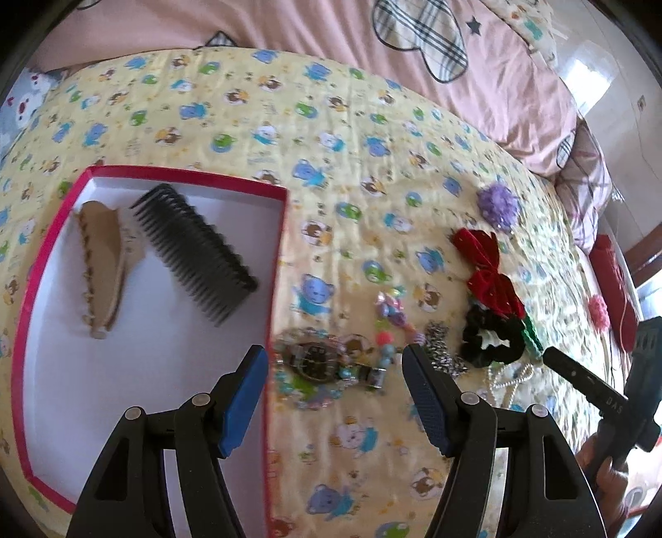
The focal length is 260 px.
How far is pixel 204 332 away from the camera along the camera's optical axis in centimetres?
15.7

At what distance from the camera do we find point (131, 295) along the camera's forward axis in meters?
0.145

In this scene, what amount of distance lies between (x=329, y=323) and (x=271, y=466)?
122mm

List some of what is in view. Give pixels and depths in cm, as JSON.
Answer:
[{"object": "wristwatch", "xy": [317, 360], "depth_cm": 18.8}, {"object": "bedspread", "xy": [248, 124], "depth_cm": 23.3}]

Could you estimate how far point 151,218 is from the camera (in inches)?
6.47

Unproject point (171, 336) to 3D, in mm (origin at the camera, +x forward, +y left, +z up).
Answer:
(148, 113, -37)

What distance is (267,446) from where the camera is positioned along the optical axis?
0.125 metres

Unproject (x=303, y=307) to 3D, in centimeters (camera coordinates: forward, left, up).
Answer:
(20.3, 2.5, -1.9)

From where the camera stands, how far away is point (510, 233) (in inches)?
12.51

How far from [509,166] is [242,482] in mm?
656

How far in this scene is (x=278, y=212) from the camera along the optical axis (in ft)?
0.686

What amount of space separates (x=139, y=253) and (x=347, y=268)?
17.9cm

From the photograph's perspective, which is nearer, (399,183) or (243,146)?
(243,146)

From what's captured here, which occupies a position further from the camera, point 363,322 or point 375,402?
point 363,322

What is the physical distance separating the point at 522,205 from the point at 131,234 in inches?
23.50

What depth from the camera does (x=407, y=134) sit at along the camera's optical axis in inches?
12.24

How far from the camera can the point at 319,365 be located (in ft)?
0.614

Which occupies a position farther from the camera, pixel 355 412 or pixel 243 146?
pixel 243 146
